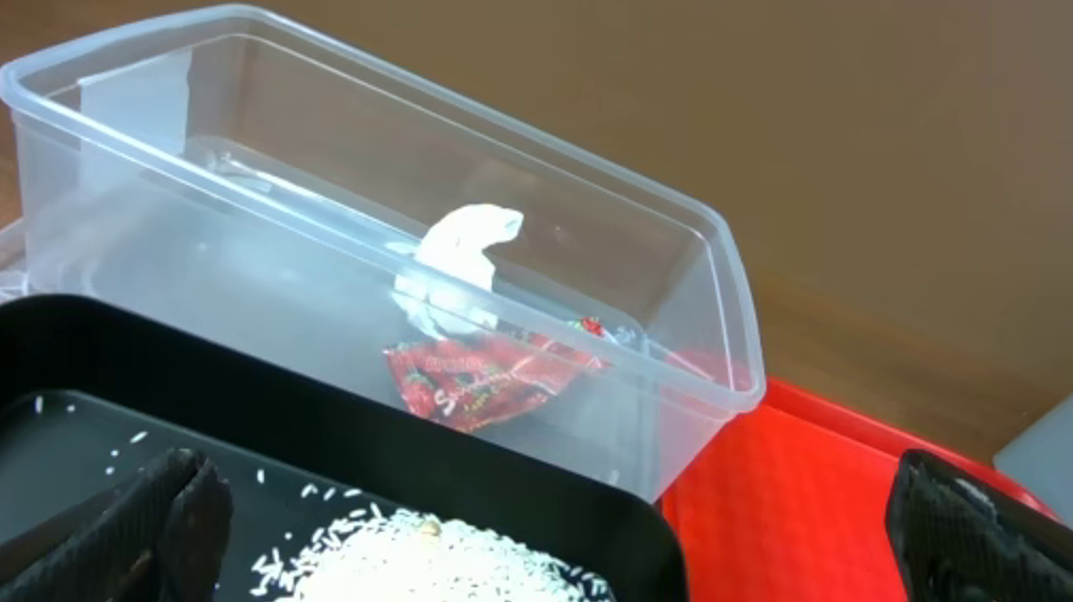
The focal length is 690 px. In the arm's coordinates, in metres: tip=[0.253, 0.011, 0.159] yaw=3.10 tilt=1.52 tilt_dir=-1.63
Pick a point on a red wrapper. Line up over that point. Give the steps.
Red wrapper: at (469, 381)
Going straight down, the gripper lands: below the picture
Gap right in the picture ≈ 0.009 m
Gap up in the picture ≈ 0.147 m
Picture right, in the arm's axes = (cos(yaw), sin(yaw)) = (cos(3.10), sin(3.10)) = (-0.999, 0.042)
Picture up, in the arm's axes = (-sin(yaw), cos(yaw)) = (-0.042, -0.999)
Move = gap right × picture right + gap up × picture up = 0.009 × (-0.999, 0.042) + 0.147 × (-0.042, -0.999) = (-0.015, -0.146) m
Goal = tip + move = (0.253, 0.011) + (-0.015, -0.146) = (0.238, -0.135) m
Distance to move = √((-0.015)² + (-0.146)²) = 0.147 m
Lined up already (within 0.02 m)? 0.147 ≥ 0.02, so no
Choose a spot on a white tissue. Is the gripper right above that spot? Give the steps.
White tissue: at (480, 226)
Going straight down, the gripper lands: below the picture
Gap right in the picture ≈ 0.000 m
Gap up in the picture ≈ 0.269 m
Picture right, in the arm's axes = (cos(yaw), sin(yaw)) = (cos(3.10), sin(3.10)) = (-0.999, 0.042)
Picture up, in the arm's axes = (-sin(yaw), cos(yaw)) = (-0.042, -0.999)
Move = gap right × picture right + gap up × picture up = 0.000 × (-0.999, 0.042) + 0.269 × (-0.042, -0.999) = (-0.011, -0.269) m
Goal = tip + move = (0.253, 0.011) + (-0.011, -0.269) = (0.242, -0.258) m
Distance to move = √((-0.011)² + (-0.269)²) = 0.269 m
Lined up (within 0.02 m)? 0.269 ≥ 0.02, so no
